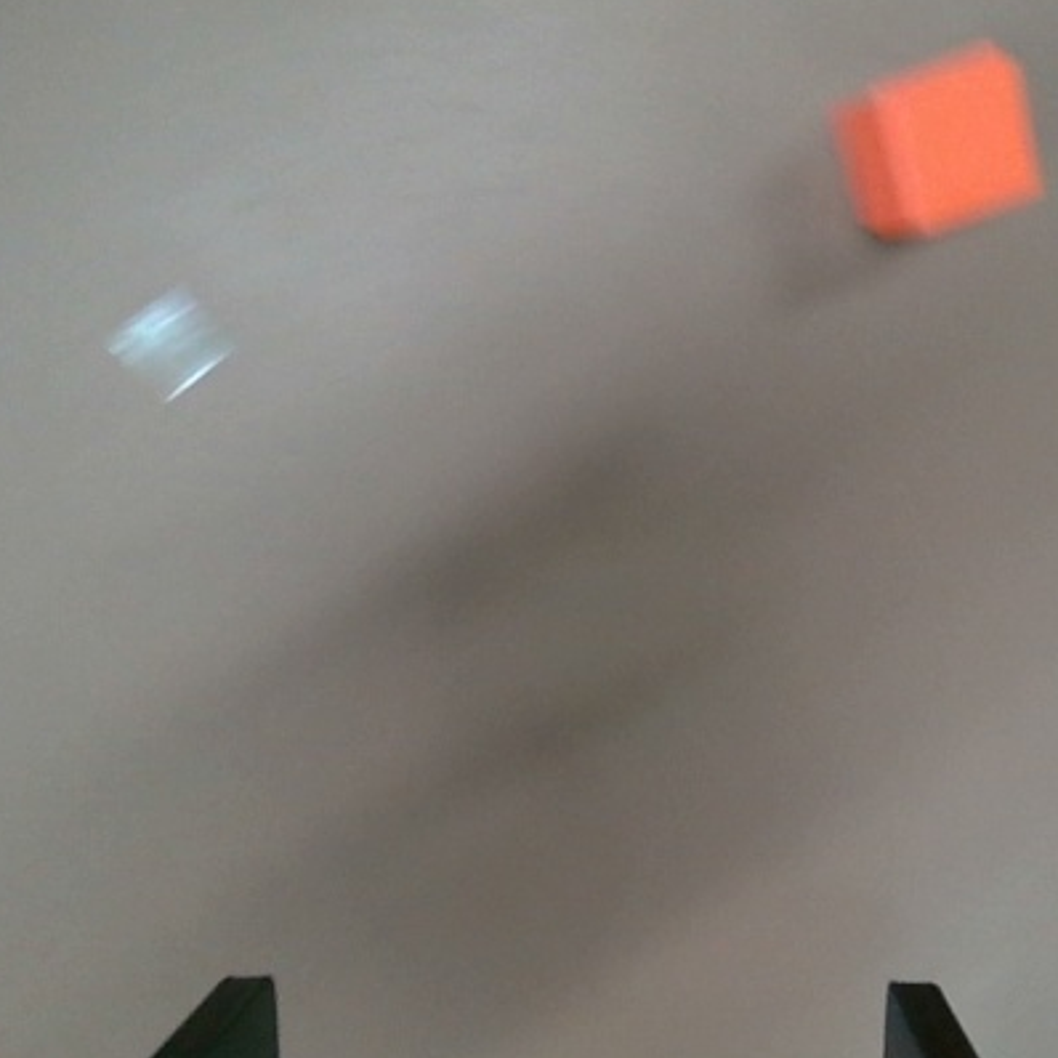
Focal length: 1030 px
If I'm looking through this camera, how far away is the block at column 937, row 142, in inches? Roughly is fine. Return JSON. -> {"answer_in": 15}
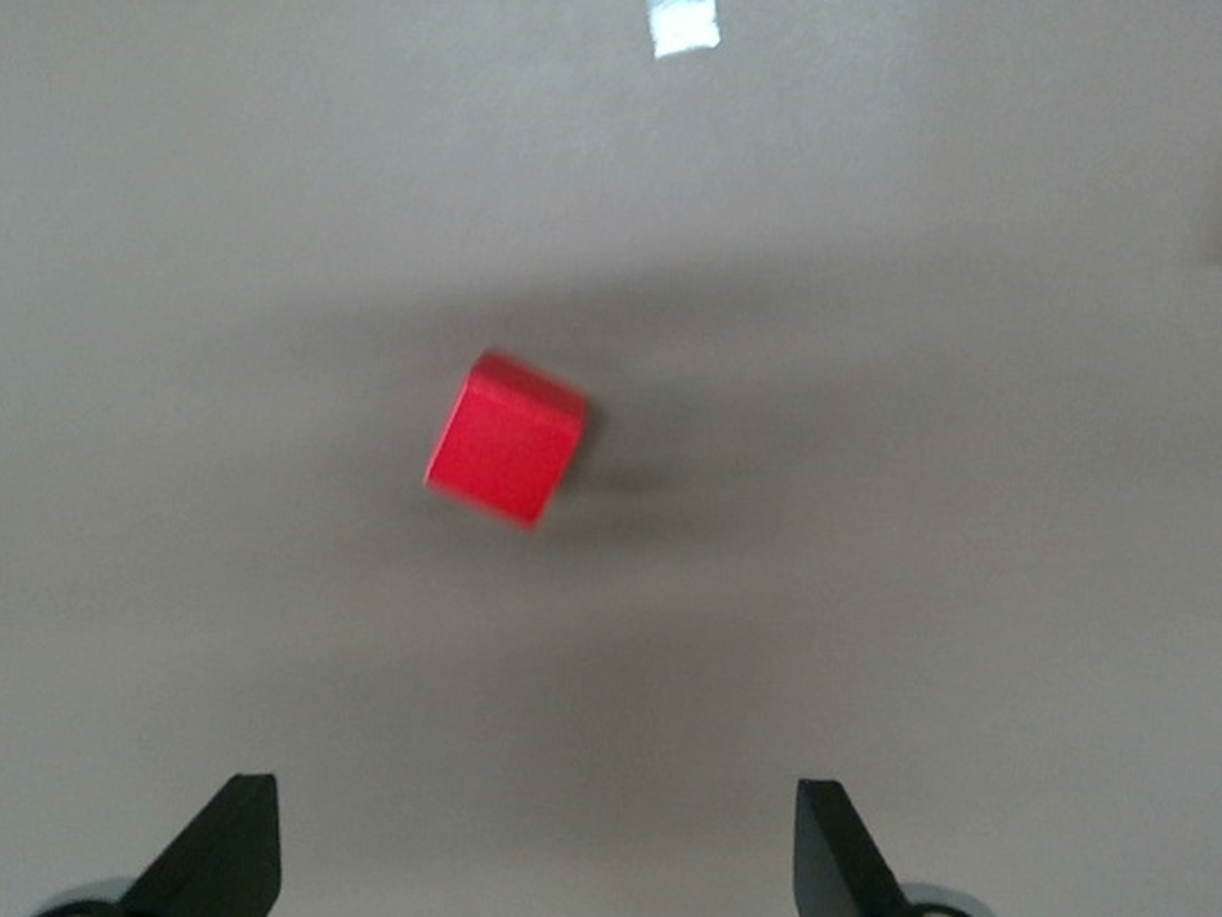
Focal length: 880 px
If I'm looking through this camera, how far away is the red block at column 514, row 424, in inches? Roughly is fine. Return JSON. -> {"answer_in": 13}
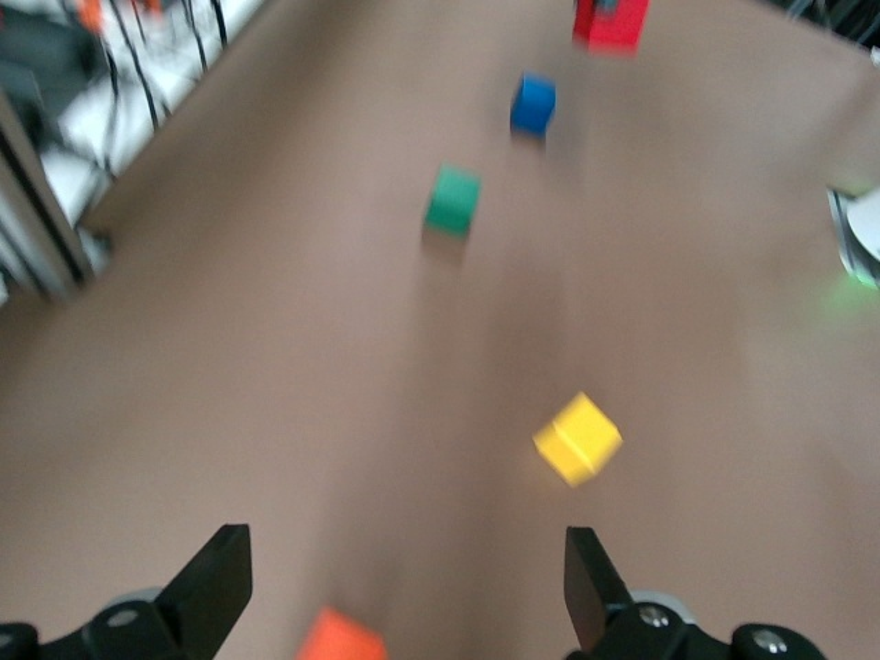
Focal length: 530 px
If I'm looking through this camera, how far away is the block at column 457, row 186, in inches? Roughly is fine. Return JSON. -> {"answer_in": 24}
